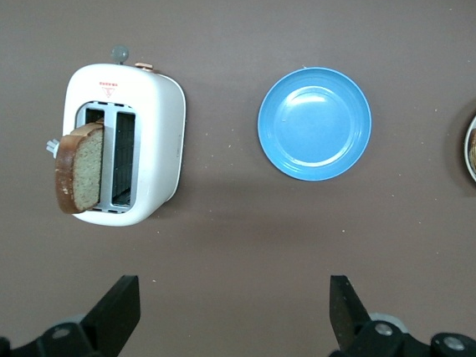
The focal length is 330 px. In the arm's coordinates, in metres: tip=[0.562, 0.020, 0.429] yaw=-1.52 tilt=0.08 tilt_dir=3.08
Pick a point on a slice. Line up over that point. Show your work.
Slice: pixel (79, 155)
Where the gripper would land: (253, 153)
Error right in the image ≈ -0.199 m
Error up in the image ≈ 0.033 m
Image right, in the arm's axes = (cos(yaw), sin(yaw)) = (cos(-1.52), sin(-1.52)) = (0.051, -0.999)
Image up, in the arm's axes = (-sin(yaw), cos(yaw)) = (0.999, 0.051)
Move = error right × image right + error up × image up = -0.199 × (0.051, -0.999) + 0.033 × (0.999, 0.051) = (0.023, 0.200) m
New position = tip + move = (0.562, 0.020) + (0.023, 0.200) = (0.585, 0.220) m
Distance to move = √(0.023² + 0.200²) = 0.201 m
Already lined up (within 0.02 m)? 0.201 ≥ 0.02, so no
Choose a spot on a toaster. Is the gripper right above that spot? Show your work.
Toaster: pixel (139, 104)
Where the gripper would land: (253, 153)
Error right in the image ≈ -0.146 m
Error up in the image ≈ 0.092 m
Image right, in the arm's axes = (cos(yaw), sin(yaw)) = (cos(-1.52), sin(-1.52)) = (0.051, -0.999)
Image up, in the arm's axes = (-sin(yaw), cos(yaw)) = (0.999, 0.051)
Move = error right × image right + error up × image up = -0.146 × (0.051, -0.999) + 0.092 × (0.999, 0.051) = (0.084, 0.151) m
New position = tip + move = (0.562, 0.020) + (0.084, 0.151) = (0.646, 0.171) m
Distance to move = √(0.084² + 0.151²) = 0.173 m
Lined up (within 0.02 m)? 0.173 ≥ 0.02, so no
